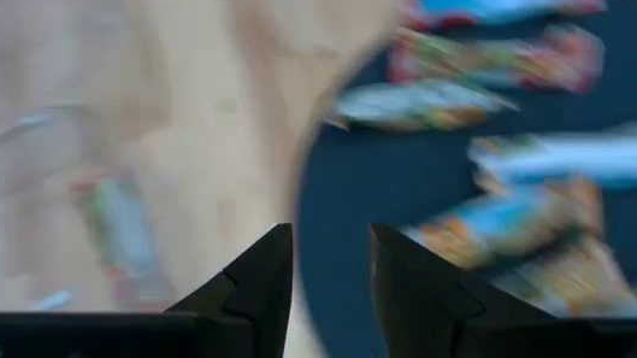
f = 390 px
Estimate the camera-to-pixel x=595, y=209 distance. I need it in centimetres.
28.3

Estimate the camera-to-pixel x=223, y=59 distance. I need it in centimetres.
34.8

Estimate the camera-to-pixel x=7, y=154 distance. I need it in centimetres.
35.3

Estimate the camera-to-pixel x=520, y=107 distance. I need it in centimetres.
30.7

